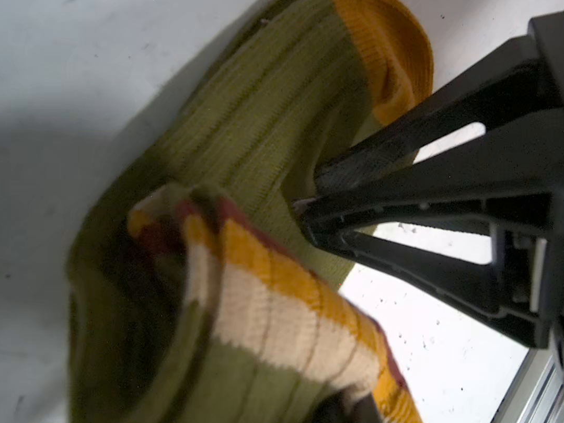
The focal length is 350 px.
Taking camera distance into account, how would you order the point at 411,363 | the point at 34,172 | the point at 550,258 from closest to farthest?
the point at 550,258 → the point at 34,172 → the point at 411,363

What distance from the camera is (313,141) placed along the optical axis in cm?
11.9

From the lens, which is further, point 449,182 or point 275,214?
point 275,214

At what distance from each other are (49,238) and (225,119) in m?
0.052

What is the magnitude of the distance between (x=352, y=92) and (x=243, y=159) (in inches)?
1.82

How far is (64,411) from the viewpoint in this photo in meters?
0.110

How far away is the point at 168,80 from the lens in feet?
0.343

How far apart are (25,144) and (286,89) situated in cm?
6.7

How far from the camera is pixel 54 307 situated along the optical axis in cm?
10.5

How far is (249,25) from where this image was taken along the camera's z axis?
0.368ft

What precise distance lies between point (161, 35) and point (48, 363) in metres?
0.087

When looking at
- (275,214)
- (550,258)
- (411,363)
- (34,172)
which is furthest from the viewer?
(411,363)

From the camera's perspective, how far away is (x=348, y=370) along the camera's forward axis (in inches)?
3.05

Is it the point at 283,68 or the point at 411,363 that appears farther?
the point at 411,363

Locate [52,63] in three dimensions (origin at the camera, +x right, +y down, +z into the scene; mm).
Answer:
(-53, -33, 94)

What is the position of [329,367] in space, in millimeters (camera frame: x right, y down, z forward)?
(11, 31, 75)

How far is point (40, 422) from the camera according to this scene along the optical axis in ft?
0.355

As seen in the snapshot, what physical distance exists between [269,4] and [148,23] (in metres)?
0.038

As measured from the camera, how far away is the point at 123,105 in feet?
0.332

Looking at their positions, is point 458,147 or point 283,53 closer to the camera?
point 458,147

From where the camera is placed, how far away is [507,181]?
0.065 m

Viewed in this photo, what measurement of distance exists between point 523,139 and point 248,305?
6.6 cm

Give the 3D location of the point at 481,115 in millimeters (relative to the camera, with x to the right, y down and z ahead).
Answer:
(59, -26, 95)
